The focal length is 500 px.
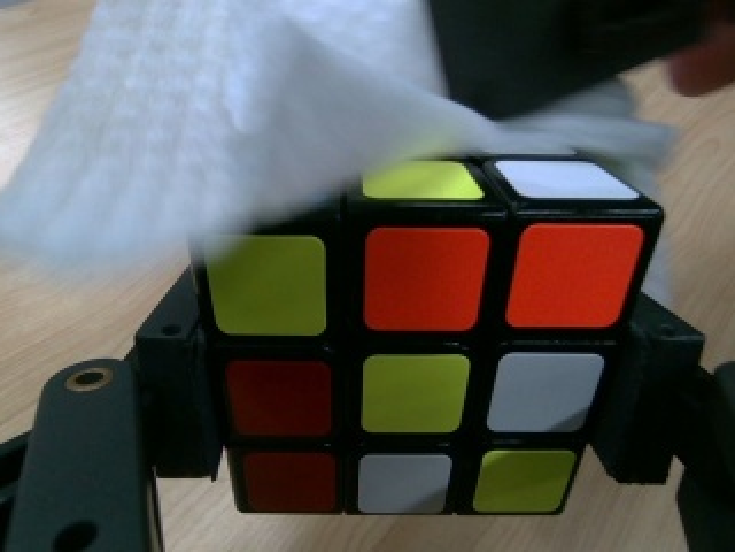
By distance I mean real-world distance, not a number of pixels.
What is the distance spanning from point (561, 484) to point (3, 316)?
0.672 ft

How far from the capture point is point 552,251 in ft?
0.229

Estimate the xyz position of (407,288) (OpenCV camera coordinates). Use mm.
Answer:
(6, 2, 71)

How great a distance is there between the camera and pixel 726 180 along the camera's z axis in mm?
282

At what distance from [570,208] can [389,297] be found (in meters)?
0.027

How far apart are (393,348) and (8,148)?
283mm

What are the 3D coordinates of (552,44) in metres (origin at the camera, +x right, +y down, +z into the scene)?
(0.029, -0.036, 0.080)

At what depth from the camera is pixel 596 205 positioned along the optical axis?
6.8 centimetres

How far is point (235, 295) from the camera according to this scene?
7.1 centimetres

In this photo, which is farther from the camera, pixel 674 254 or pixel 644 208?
pixel 674 254

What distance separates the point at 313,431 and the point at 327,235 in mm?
34

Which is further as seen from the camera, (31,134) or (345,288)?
(31,134)

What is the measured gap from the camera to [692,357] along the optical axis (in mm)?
74

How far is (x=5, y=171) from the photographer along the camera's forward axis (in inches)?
9.70

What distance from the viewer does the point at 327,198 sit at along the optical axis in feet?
0.226

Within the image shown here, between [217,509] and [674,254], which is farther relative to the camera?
[674,254]

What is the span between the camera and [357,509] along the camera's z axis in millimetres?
89
